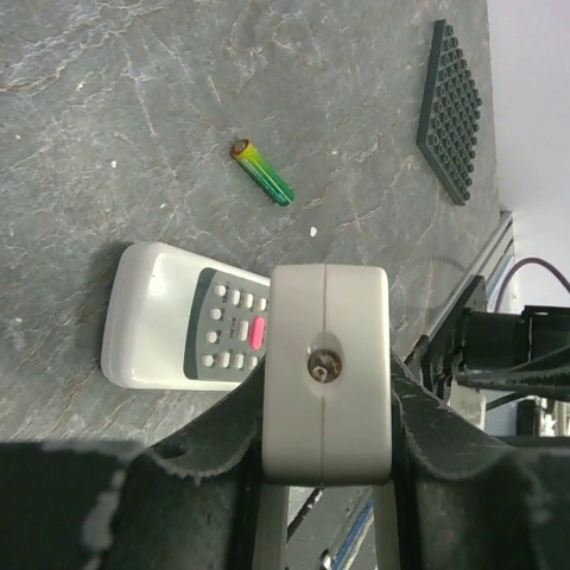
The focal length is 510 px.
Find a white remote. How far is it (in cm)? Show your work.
Location: (189, 303)
Endpoints: (177, 388), (197, 254)
Size in pixels = √((197 − 177)² + (388 − 254)²) = 135 px
Physical size ≈ 5.2 cm
Depth = focal length × physical size / size in pixels = 510 × 5.2 / 135 = 19.6 cm
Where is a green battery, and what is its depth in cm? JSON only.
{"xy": [245, 153], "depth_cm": 23.5}
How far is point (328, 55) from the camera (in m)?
0.309
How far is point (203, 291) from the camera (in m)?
0.204
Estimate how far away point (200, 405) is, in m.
0.229
